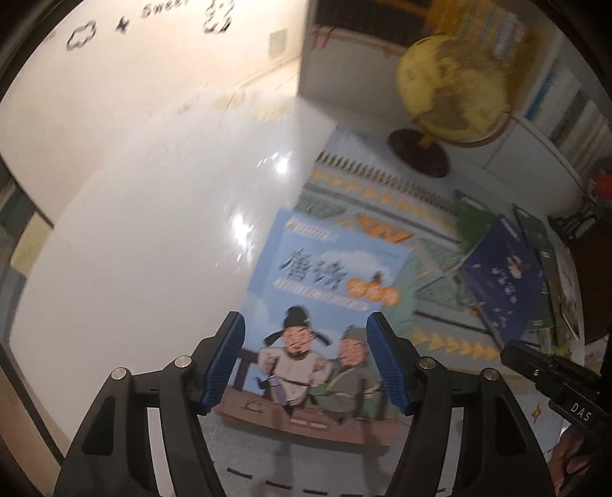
Question: what depth is pixel (363, 340) at
I need it in centimeters. Digits only.
Answer: 20.2

Question: How far back from the lens is pixel (332, 60) (centimeters)? Digits only.
Answer: 36.4

Question: Camera-to-pixel (201, 389) range (centimeters)? Digits only.
Answer: 6.4

Question: Say which is nearer to the lens: pixel (358, 256) or pixel (399, 215).
Answer: pixel (358, 256)

Question: Is pixel (280, 432) more remote from the camera than pixel (247, 205)? Reply YES or NO.
Answer: NO

